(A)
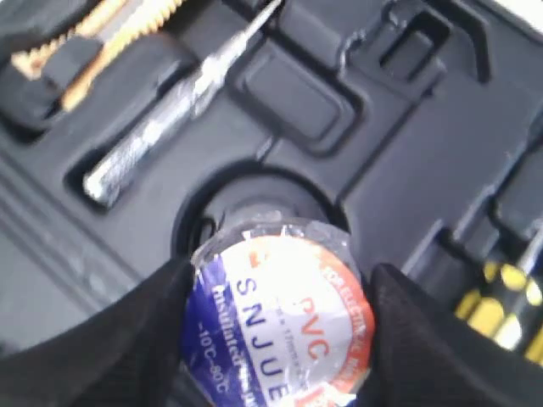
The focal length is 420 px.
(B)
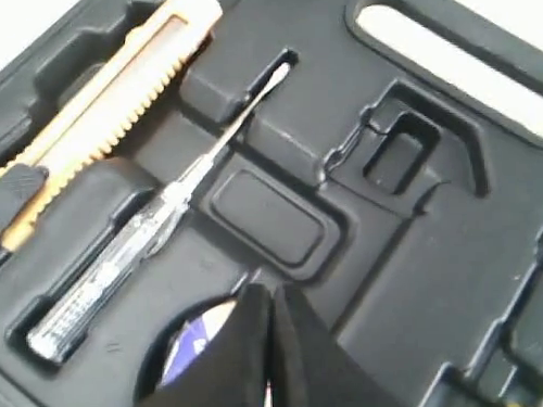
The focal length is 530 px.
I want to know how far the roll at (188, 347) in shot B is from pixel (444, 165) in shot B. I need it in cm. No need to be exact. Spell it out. eleven centimetres
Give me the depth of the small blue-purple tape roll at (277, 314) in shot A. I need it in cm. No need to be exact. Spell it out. ten centimetres
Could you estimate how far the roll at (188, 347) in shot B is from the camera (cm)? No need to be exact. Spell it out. seventeen centimetres
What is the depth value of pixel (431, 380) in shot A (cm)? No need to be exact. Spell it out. eight centimetres
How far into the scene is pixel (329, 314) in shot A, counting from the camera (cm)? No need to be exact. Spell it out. ten centimetres
